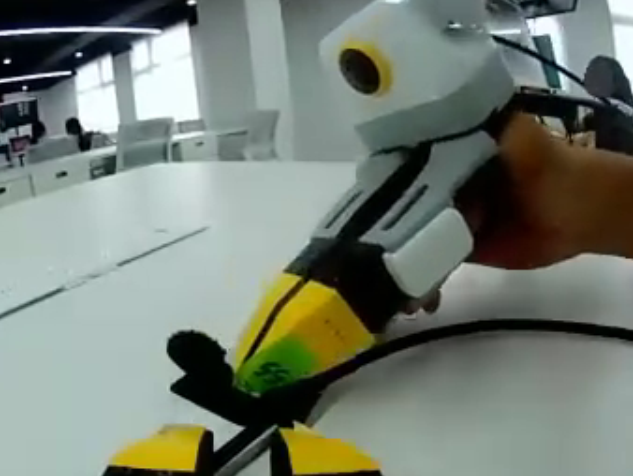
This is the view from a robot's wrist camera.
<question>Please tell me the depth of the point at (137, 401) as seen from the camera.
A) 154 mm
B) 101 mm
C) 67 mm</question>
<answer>A</answer>
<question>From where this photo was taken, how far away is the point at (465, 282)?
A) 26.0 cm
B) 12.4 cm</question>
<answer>A</answer>
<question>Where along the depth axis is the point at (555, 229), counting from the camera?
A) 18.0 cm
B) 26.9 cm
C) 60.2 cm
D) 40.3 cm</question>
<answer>A</answer>
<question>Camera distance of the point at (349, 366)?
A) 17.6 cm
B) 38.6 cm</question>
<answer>A</answer>
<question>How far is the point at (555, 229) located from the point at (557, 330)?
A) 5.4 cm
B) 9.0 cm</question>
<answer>A</answer>
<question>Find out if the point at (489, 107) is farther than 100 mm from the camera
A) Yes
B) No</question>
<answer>A</answer>
